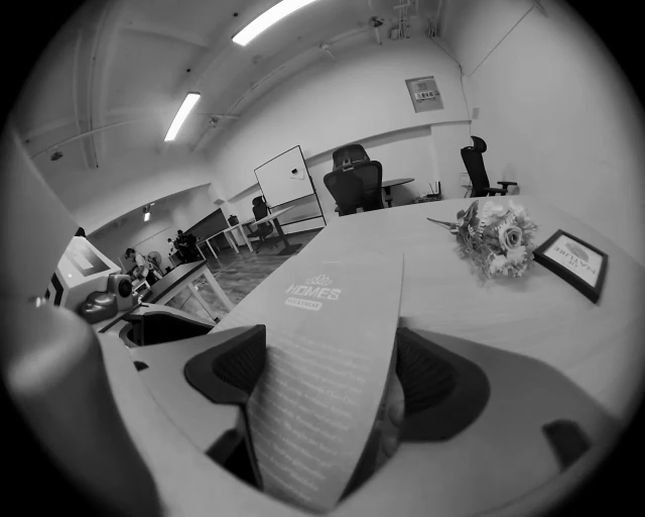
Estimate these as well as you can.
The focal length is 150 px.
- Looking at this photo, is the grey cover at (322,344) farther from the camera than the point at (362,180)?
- No
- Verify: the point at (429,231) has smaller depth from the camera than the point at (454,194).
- Yes
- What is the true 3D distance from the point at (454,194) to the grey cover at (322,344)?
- 2.90 metres
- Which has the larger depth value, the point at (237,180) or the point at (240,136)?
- The point at (237,180)
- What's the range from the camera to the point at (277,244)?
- 3.37 metres
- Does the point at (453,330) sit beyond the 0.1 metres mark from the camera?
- Yes
